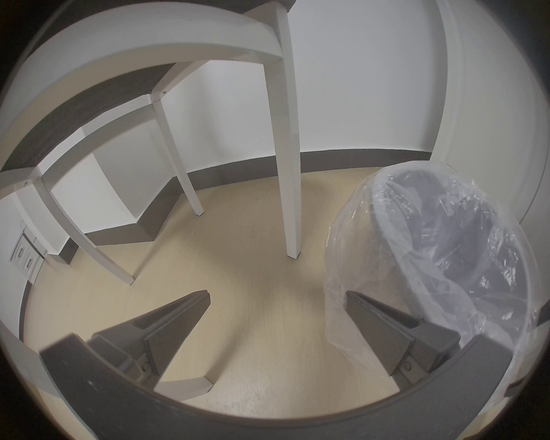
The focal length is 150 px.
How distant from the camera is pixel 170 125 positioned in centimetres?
42.9

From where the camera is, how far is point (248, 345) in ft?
0.717

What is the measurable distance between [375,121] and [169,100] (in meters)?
0.800

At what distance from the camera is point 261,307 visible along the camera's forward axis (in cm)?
27.0

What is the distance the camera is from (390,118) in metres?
0.449

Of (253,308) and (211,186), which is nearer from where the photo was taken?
(253,308)

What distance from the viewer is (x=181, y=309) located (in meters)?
0.063

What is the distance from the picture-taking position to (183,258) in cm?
37.4

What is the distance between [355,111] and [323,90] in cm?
15.2

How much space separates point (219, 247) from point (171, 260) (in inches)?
6.25

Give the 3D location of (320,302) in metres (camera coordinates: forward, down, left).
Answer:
(0.262, 0.163, -0.089)

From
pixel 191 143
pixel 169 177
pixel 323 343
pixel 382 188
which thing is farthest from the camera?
pixel 169 177

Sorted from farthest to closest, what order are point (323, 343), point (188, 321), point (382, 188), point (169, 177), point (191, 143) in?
point (169, 177), point (191, 143), point (323, 343), point (382, 188), point (188, 321)

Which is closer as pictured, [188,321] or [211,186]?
[188,321]

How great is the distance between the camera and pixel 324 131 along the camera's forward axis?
50.6 centimetres

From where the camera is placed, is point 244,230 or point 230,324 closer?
point 230,324

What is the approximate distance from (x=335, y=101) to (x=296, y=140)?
1.515 ft

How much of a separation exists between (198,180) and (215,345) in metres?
0.611

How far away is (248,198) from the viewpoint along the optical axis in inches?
21.15

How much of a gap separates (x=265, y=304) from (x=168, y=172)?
2.138 feet

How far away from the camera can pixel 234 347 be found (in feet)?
0.708

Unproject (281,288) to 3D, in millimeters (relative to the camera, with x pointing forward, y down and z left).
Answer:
(296, 143, -14)

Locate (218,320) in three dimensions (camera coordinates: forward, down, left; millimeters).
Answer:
(254, 204, 114)
